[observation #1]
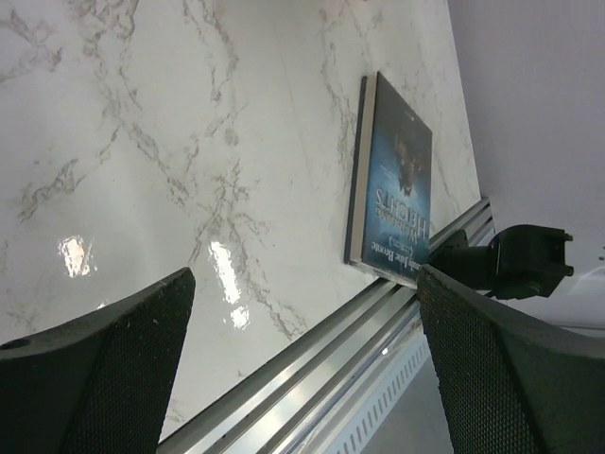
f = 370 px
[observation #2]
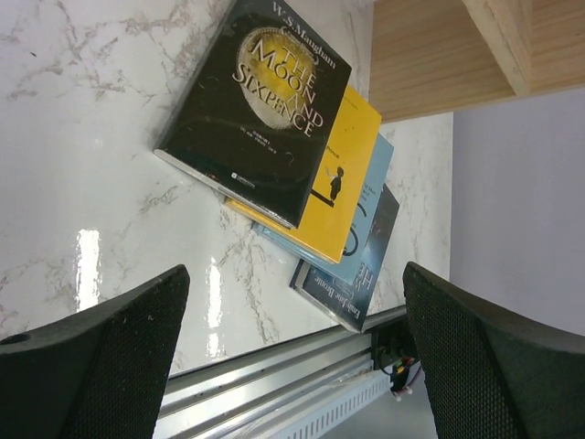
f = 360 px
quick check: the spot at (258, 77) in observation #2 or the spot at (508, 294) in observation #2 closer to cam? The spot at (258, 77) in observation #2.
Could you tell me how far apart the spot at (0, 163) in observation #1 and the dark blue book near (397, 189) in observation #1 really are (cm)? 34.4 cm.
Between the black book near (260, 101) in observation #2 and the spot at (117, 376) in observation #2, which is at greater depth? The black book near (260, 101) in observation #2.
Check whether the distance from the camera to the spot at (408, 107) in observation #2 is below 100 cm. Yes.
